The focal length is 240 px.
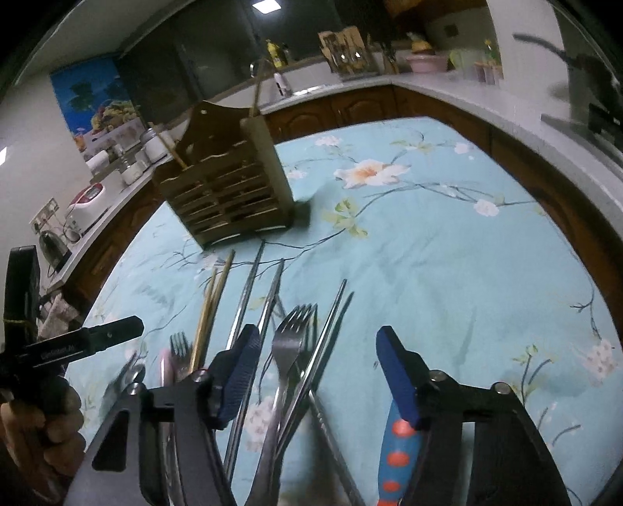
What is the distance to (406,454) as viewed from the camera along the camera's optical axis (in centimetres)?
9.2

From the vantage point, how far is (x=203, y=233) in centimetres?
30.1

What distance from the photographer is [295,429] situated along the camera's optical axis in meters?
0.131

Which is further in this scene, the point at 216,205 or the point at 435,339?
the point at 216,205

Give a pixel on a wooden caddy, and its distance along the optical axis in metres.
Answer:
[233,194], 0.260 metres

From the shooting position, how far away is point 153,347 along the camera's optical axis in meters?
0.218

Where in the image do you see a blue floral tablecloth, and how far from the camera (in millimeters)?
(447, 249), 190 millimeters

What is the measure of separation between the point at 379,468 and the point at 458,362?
0.083 metres

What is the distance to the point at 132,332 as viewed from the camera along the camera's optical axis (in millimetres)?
152

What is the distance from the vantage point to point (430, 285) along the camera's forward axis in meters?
0.173

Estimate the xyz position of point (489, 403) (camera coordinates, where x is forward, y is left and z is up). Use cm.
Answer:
(5.6, -5.9, -4.6)

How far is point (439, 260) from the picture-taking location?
18.6 centimetres

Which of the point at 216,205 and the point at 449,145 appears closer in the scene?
the point at 216,205

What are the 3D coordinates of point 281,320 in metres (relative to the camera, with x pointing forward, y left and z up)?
(0.196, 0.028, -0.045)

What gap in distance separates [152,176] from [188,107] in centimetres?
213.0

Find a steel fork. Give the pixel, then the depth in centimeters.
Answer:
(290,343), 17.1 centimeters

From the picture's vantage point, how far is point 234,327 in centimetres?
20.6

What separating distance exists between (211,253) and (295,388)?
0.725 ft

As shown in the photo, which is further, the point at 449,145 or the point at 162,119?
the point at 162,119

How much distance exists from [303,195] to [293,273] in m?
0.143
